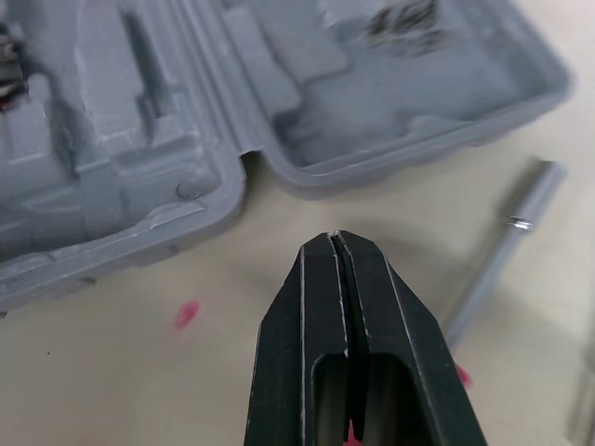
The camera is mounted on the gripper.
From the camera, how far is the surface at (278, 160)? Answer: 11.6 cm.
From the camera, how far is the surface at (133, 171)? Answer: 12.3 cm.
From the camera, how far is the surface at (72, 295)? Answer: 11.0 cm.
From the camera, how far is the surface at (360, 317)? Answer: 6.2 cm.
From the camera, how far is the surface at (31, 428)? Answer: 9.7 cm.
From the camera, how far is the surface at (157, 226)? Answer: 10.4 cm.
